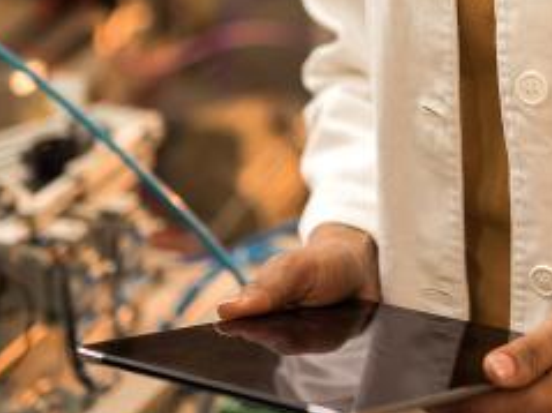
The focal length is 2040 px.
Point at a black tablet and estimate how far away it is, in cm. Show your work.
Position in the image: (319, 358)
Opposite edges: (84, 358), (509, 340)
Apparent span = √((509 - 84)² + (358 - 340)²) = 425 px
Physical span ≈ 23.4 cm
Depth = focal length × physical span / apparent span = 2040 × 23.4 / 425 = 112.3 cm
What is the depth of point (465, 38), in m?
1.204
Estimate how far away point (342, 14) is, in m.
1.344
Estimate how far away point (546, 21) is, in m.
1.143
